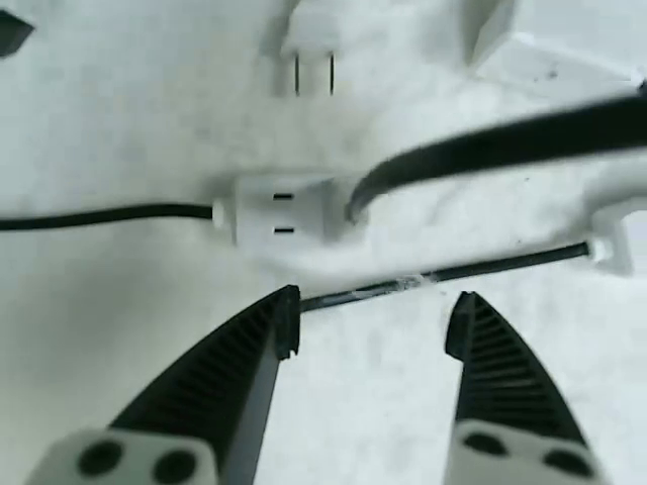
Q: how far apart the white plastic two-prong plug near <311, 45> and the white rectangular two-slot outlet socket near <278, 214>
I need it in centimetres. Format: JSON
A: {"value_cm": 6.2}
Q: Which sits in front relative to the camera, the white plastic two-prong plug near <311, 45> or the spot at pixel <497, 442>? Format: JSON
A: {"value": "spot at pixel <497, 442>"}
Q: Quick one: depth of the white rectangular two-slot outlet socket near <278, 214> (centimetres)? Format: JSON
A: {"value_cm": 16.3}
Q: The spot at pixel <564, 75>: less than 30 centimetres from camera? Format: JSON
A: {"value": true}
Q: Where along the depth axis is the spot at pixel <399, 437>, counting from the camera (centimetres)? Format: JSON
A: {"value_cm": 18.7}
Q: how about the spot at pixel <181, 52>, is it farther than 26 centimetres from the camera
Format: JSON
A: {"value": false}
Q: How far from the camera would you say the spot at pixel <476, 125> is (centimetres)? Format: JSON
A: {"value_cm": 18.2}
